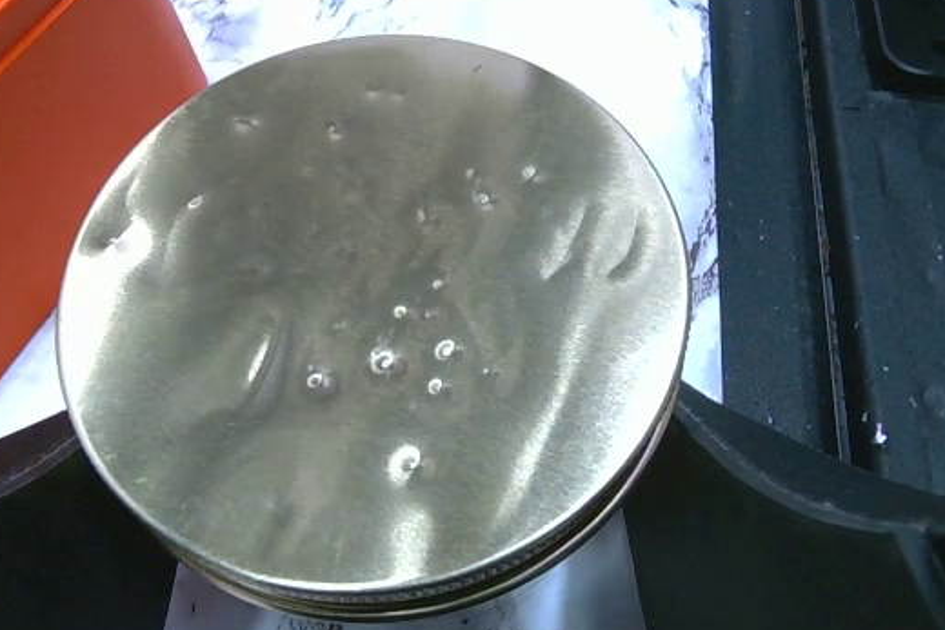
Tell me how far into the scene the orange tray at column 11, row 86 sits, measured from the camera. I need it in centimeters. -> 14.0 centimeters
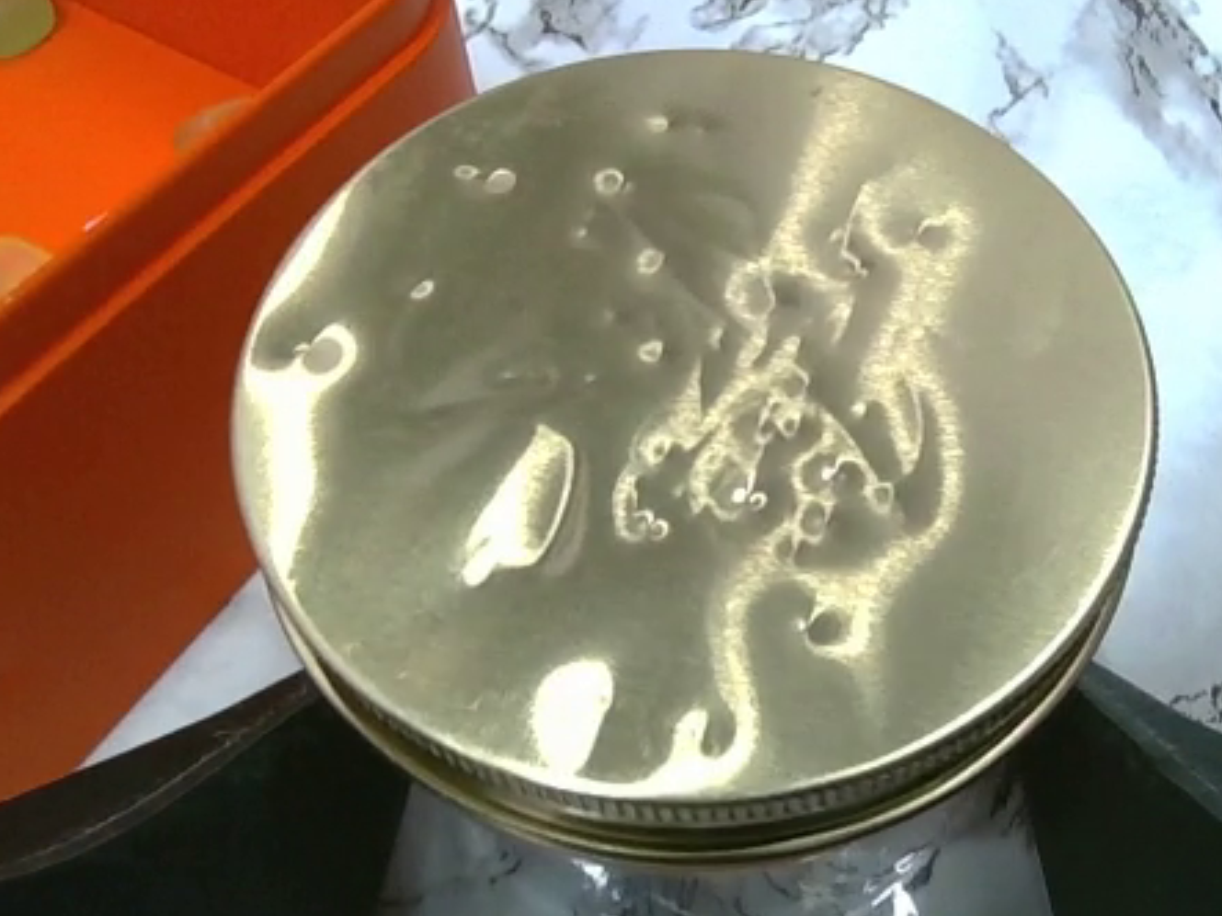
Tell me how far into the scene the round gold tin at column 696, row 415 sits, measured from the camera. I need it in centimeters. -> 9.2 centimeters
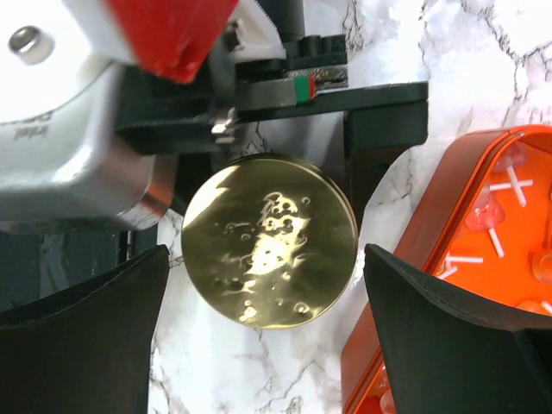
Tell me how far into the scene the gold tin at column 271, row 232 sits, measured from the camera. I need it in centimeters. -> 15.2 centimeters
